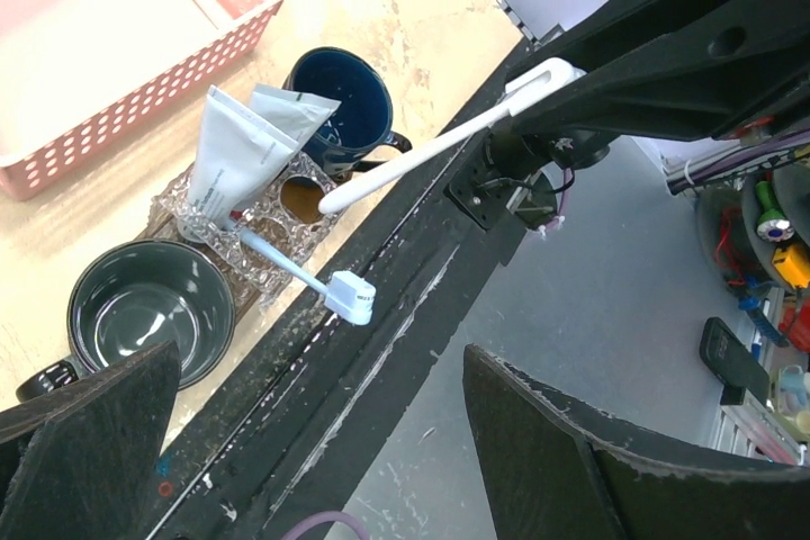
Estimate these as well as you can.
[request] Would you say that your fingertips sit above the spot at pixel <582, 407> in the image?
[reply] Yes.
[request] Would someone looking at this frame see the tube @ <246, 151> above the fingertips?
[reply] Yes.
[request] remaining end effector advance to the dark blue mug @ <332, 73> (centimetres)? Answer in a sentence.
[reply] The axial distance from the jaws to the dark blue mug @ <332, 73> is 30.9 centimetres.
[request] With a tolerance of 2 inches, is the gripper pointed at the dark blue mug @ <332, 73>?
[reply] no
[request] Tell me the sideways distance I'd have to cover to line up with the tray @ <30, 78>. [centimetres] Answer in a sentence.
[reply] In the left-right direction, the tray @ <30, 78> is displaced from the claw by 24.3 centimetres left.
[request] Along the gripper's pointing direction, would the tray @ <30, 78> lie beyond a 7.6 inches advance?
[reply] yes
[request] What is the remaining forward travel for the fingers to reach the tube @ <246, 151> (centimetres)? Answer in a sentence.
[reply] The approach-axis offset between the TCP and the tube @ <246, 151> is 13.4 centimetres.
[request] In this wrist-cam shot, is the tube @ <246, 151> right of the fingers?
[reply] no
